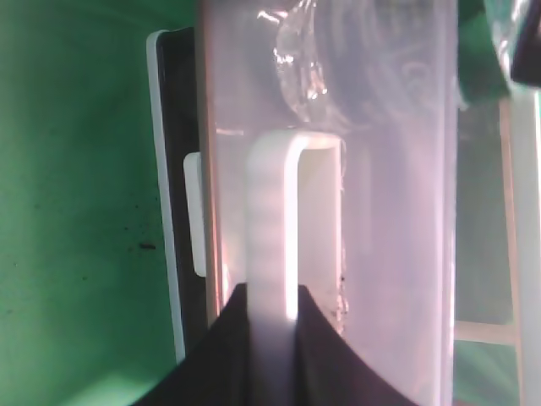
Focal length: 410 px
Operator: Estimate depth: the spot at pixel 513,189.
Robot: About 257 millimetres
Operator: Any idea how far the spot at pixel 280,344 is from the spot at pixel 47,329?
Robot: About 249 millimetres
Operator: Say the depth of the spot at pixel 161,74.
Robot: About 372 millimetres
